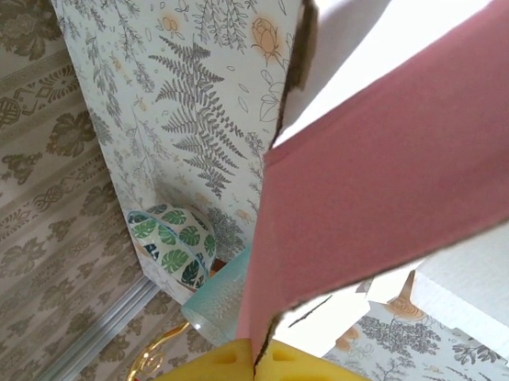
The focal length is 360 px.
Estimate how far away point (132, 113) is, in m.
0.361
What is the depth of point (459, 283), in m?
0.242
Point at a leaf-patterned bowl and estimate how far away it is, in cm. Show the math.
Pixel: (175, 234)
Edges: (150, 208), (210, 268)
Apparent size = √((210 − 150)² + (268 − 208)²) = 85 px
Physical size ≈ 9.0 cm
Distance from the camera = focal length × physical size ÷ apparent size = 360 × 9.0 ÷ 85 = 38.1 cm
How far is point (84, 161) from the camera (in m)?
0.491
